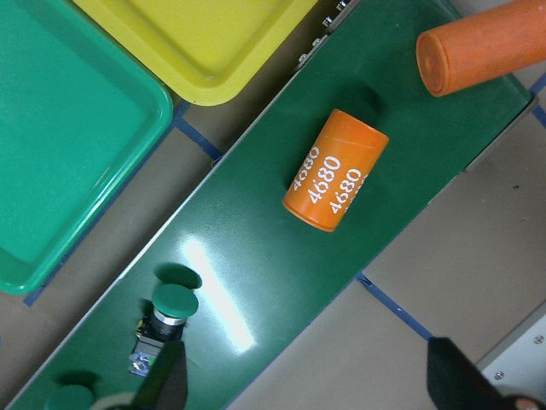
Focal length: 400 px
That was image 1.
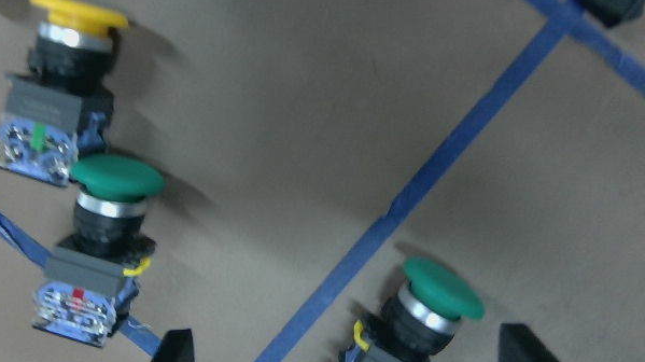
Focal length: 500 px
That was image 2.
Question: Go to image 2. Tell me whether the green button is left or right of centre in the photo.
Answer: Right.

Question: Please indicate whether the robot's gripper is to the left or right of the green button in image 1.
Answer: Right.

